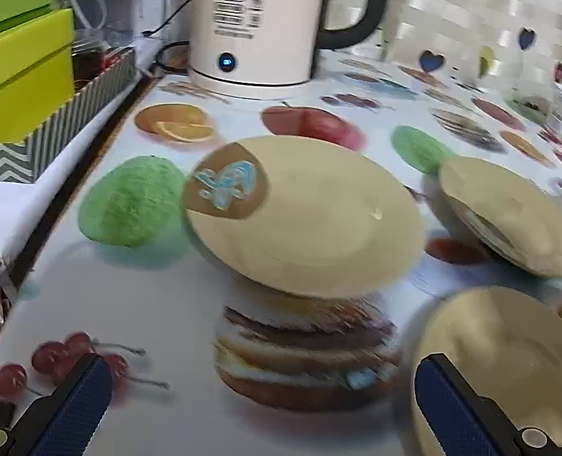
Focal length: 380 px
[request] Judging by depth only, is the white kettle seen at (263, 4) nearer to the viewer than the spot at (25, 305)?
[reply] no
[request] Judging by depth only, is the spot at (133, 88) nearer to the viewer than the spot at (75, 262)?
[reply] no
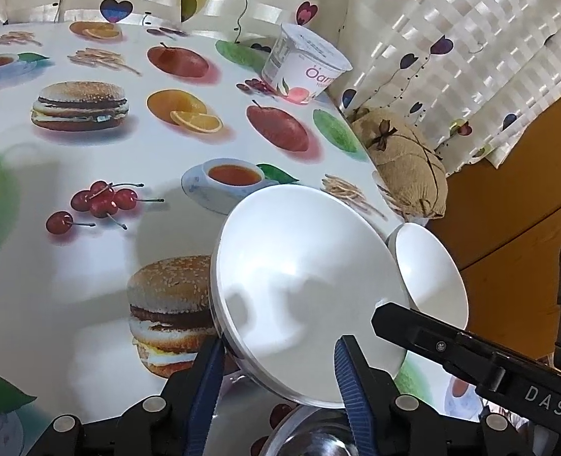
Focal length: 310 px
[request] Judging by depth only, is the bench seen at (25, 255) nearer to the viewer than the spot at (338, 191)?
[reply] yes
[request] Judging by depth only, is the spot at (91, 94) nearer to the viewer than the spot at (306, 294)?
[reply] no
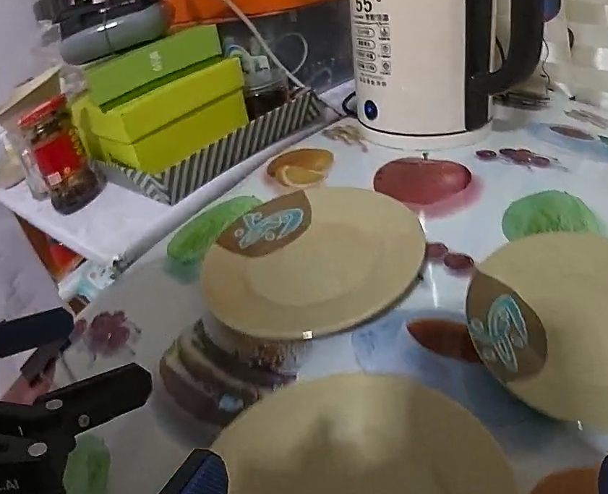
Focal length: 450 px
[request] Judging by depth only, is the spot at (355, 190) nearer to the viewer than the spot at (348, 143)?
[reply] yes
[request] Judging by depth only, is the spot at (143, 23) nearer to the viewer than the spot at (431, 30)?
[reply] no
